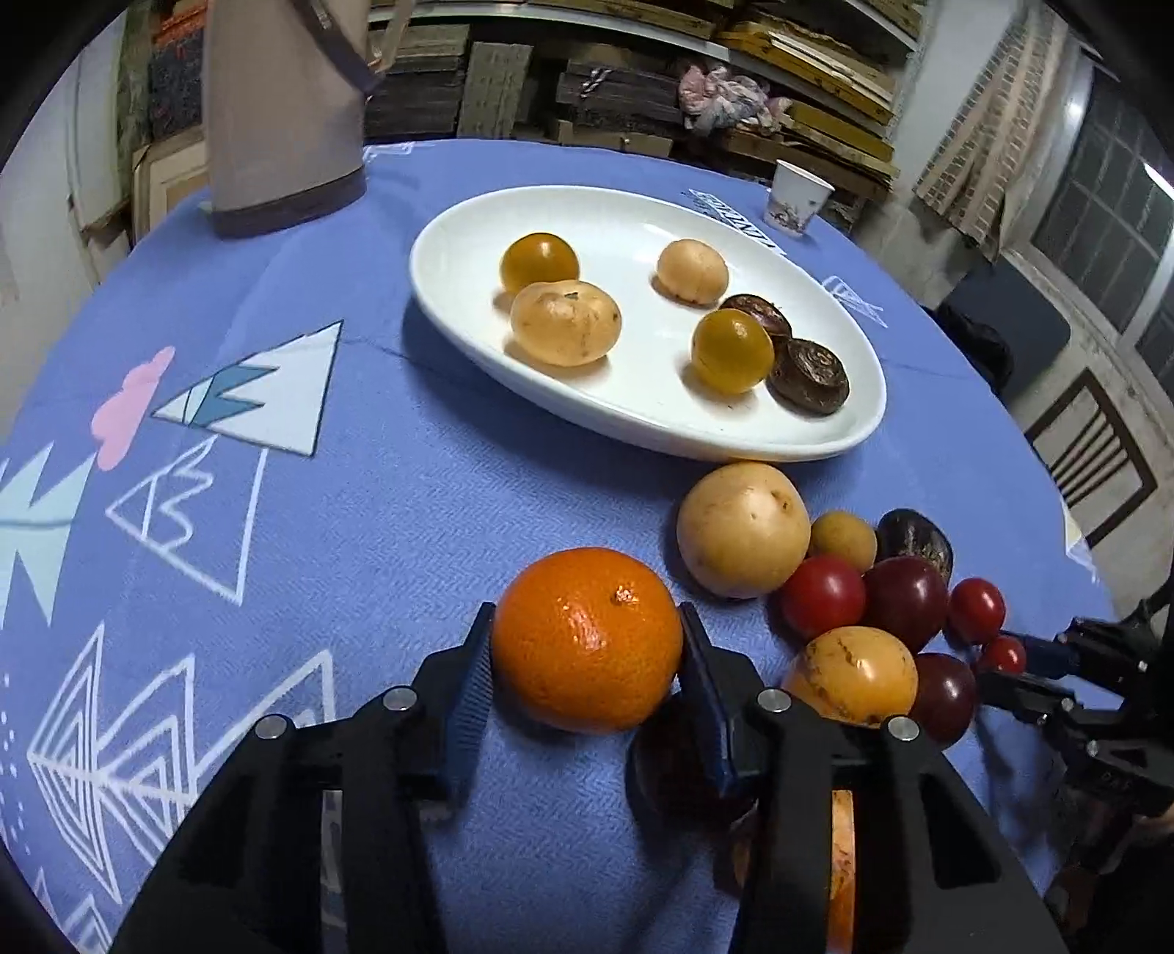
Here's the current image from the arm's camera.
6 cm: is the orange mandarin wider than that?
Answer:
no
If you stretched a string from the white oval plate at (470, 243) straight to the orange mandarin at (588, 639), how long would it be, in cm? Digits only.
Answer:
22.4
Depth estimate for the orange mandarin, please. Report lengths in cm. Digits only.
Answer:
9.0
